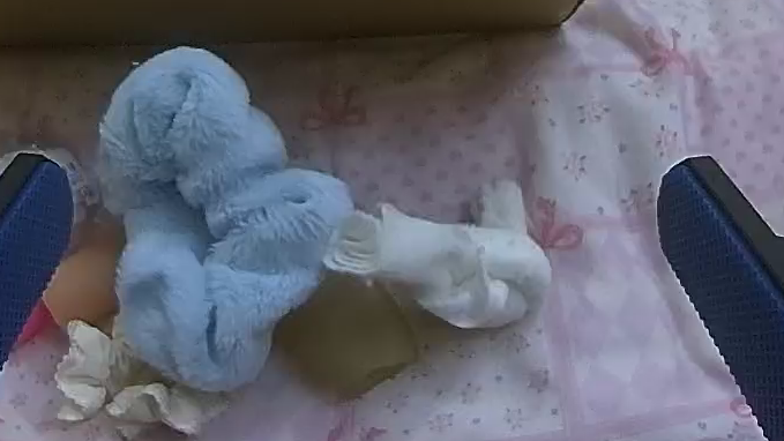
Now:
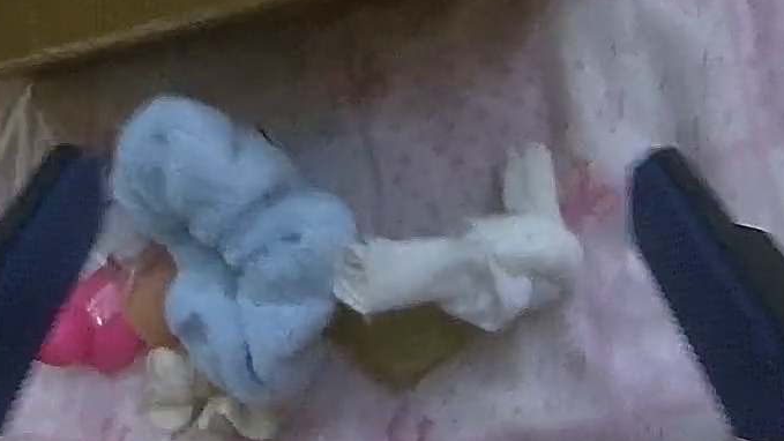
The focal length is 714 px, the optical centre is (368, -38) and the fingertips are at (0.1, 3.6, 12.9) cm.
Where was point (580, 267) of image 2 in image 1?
[548, 287]
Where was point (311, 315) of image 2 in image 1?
[294, 287]
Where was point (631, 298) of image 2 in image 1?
[590, 323]
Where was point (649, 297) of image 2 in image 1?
[607, 323]
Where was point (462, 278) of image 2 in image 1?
[446, 273]
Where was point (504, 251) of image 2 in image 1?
[489, 251]
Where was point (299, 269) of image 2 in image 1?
[300, 231]
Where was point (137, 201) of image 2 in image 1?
[131, 142]
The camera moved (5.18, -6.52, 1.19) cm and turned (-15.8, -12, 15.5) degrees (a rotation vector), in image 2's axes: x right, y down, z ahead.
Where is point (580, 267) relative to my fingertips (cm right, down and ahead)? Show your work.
In image 1: (548, 287)
Lens distortion: large, but it mostly cancels out here
Corrected for the turn = (548, 287) rotated by (15.8, 12, -15.5) degrees = (755, 11)
Disparity in y = 11 - 267 = -256 px
Pixels from centre = 11 - (-38) = 49 px
Depth = (focal length * move down - pixels from centre * move ahead) / disparity = (714 * (-6.52) - 49 * 1.19) / (-256) = (-4655.28 - 58.31) / (-256) = -4713.59 / (-256) = 18.4 cm
Right of the camera ≈ 6.0 cm
Down from the camera ≈ 8.7 cm
From the fingertips = (right, down, depth) - fingertips = (6.0, 8.7, 18.4) - (0.1, 3.6, 12.9) = (5.9, 5.1, 5.5) cm
Is that point where the fingertips would close? no
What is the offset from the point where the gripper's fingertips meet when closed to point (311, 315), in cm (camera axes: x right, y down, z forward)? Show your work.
In image 1: (294, 287)
Lens distortion: large, but it mostly cancels out here
Corrected for the turn = (294, 287) rotated by (15.8, 12, -15.5) degrees = (501, 62)
Disparity in y = 62 - 315 = -253 px
Pixels from centre = 62 - (-38) = 100 px
Depth = (focal length * move down - pixels from centre * move ahead) / disparity = (714 * (-6.52) - 100 * 1.19) / (-253) = (-4655.28 - 119) / (-253) = -4774.28 / (-253) = 18.9 cm
Right of the camera ≈ -1.7 cm
Down from the camera ≈ 10.3 cm
From the fingertips = (right, down, depth) - fingertips = (-1.7, 10.3, 18.9) - (0.1, 3.6, 12.9) = (-1.8, 6.7, 6.0) cm
Is that point where the fingertips would close? no
